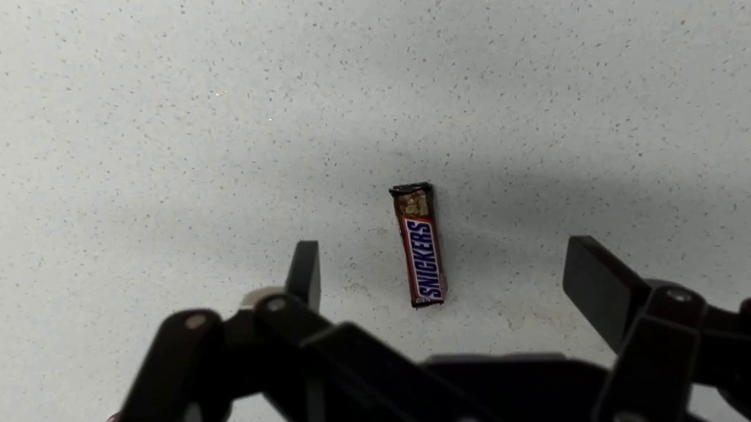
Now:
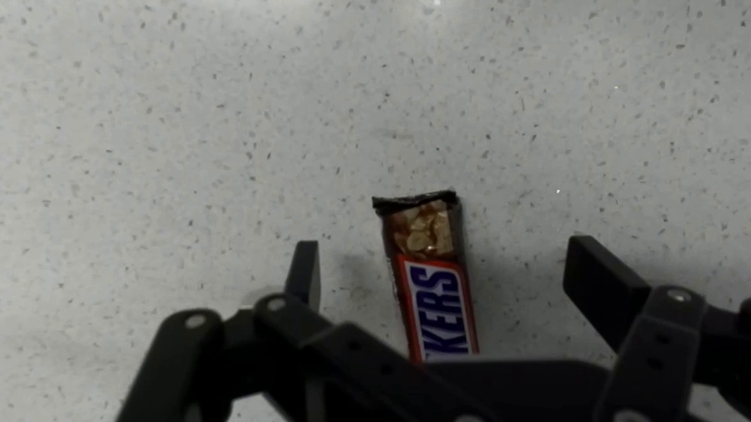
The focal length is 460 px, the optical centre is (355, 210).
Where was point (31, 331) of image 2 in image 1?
[210, 252]
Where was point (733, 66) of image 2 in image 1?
[572, 121]
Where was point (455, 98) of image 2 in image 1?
[427, 137]
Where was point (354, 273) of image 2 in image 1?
[375, 224]
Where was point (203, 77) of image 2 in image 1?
[297, 127]
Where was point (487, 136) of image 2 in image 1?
[444, 156]
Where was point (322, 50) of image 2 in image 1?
[359, 113]
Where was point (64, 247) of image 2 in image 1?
[227, 211]
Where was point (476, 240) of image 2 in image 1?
[438, 208]
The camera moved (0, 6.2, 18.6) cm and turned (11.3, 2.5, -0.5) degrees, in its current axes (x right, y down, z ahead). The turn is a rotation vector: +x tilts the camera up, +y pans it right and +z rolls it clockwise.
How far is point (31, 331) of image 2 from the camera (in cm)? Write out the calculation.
Same point in image 1: (210, 252)
Lens distortion: small
With the camera's turn undone = (210, 252) rotated by (-11.3, -2.5, 0.5) degrees = (181, 346)
Shift in x = 181 - 31 = 150 px
Pixels from centre = 181 - 355 = -174 px
Depth = (focal length * move right - pixels from centre * move ahead) / shift = (460 * 0 - (-174) * 18.6) / 150 = (0 - (-3236.4)) / 150 = 3236.4 / 150 = 21.6 cm
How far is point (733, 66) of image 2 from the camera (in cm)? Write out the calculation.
Same point in image 1: (572, 121)
Lens distortion: small
With the camera's turn undone = (572, 121) rotated by (-11.3, -2.5, 0.5) degrees = (545, 215)
Shift in x = 545 - 733 = -188 px
Pixels from centre = 545 - 355 = 190 px
Depth = (focal length * move right - pixels from centre * move ahead) / shift = (460 * 0 - 190 * 18.6) / (-188) = (0 - 3534) / (-188) = -3534 / (-188) = 18.8 cm
